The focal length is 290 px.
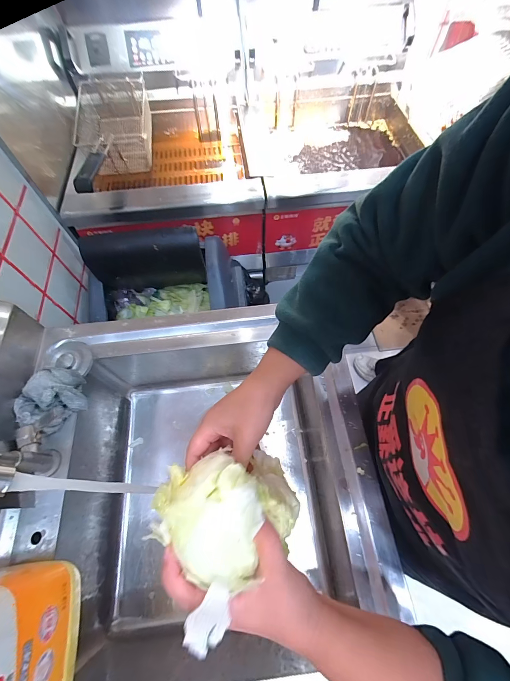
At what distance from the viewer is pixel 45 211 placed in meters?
0.689

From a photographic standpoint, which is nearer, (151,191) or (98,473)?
(98,473)

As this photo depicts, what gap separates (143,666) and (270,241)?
3.030ft

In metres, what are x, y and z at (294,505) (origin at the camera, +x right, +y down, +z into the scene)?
(0.038, 0.158, 0.280)

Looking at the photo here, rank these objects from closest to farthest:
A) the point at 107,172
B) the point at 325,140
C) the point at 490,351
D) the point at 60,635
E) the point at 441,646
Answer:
the point at 490,351 → the point at 441,646 → the point at 60,635 → the point at 107,172 → the point at 325,140

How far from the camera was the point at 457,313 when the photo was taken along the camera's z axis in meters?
0.221

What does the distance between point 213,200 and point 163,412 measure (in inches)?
21.33

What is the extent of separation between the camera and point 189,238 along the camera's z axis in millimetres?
640

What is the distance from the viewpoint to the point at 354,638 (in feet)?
0.736

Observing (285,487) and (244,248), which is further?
(244,248)

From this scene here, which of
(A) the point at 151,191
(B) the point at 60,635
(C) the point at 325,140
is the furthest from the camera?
(C) the point at 325,140

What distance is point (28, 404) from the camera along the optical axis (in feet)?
1.517

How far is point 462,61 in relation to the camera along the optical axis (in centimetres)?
83.4

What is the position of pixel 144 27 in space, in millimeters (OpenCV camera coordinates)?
(-304, -864, 808)

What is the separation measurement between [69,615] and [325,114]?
132.1 centimetres

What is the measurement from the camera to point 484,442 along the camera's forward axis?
15.3cm

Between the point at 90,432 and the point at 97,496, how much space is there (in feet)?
0.384

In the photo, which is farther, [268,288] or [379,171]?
[268,288]

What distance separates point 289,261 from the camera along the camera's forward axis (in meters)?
0.951

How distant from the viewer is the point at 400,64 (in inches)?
34.87

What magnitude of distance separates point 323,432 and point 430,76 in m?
1.091

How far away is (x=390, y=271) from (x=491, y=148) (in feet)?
0.365

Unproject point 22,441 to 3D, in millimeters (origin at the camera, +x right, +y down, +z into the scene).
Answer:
(-345, 150, 432)
